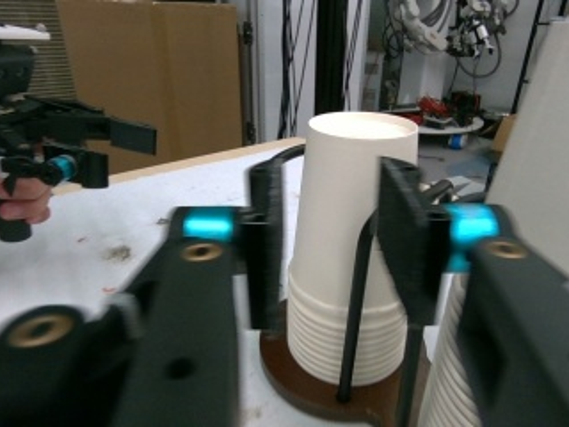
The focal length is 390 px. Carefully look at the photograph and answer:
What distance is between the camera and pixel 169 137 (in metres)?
1.857

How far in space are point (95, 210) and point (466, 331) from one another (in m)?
0.443

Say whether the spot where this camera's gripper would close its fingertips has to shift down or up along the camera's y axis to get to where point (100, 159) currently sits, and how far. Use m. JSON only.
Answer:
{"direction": "up", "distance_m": 0.040}

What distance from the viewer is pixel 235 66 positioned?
6.493ft

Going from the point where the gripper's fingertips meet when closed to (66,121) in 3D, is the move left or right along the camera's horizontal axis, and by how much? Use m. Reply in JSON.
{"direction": "left", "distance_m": 0.180}

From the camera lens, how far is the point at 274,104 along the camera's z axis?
216.1 centimetres

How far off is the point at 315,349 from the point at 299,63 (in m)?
1.338

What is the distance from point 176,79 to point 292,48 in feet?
2.129

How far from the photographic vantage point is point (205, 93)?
190.6 cm

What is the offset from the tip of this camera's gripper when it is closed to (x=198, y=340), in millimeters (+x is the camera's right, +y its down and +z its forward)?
(-25, 10, -61)

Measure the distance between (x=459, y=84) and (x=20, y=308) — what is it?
135.09 inches

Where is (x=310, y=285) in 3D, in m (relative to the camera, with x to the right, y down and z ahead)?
(0.014, 0.040, 0.212)

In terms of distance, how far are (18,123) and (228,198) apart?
0.227 m

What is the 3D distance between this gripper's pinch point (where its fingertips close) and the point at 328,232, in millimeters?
84

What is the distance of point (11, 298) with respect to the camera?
30.8cm

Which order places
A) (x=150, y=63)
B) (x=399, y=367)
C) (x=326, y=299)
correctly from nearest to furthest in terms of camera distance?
(x=326, y=299) → (x=399, y=367) → (x=150, y=63)

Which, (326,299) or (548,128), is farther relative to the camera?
(326,299)

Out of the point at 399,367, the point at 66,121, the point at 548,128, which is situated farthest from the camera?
the point at 66,121

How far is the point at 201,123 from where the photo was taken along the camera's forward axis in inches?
76.70

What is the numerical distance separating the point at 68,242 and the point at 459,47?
2.924 m

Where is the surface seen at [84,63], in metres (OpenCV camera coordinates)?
(-0.796, -0.600, 1.565)

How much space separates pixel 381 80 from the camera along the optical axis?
10.307ft

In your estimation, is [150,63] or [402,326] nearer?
[402,326]

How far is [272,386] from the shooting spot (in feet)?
0.761

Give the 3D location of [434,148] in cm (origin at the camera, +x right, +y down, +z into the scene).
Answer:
(109.5, -47.2, 276.4)

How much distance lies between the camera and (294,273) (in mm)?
227
